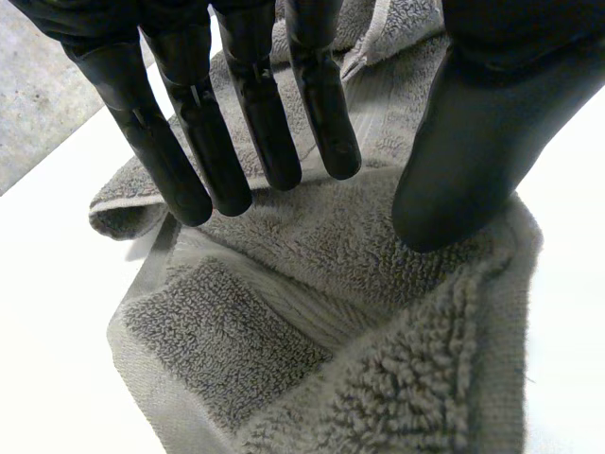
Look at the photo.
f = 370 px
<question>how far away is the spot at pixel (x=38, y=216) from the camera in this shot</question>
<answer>That's 51.0 centimeters.</answer>
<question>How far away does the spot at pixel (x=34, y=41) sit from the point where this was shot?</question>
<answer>Its depth is about 62.5 centimeters.</answer>
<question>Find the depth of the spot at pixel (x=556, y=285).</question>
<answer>It's roughly 24.1 centimeters from the lens.</answer>
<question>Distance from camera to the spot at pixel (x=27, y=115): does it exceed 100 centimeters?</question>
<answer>nope</answer>
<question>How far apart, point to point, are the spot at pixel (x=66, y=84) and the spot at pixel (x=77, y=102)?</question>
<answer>Around 3.3 centimeters.</answer>
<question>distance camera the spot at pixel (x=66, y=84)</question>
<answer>66.9 centimeters.</answer>
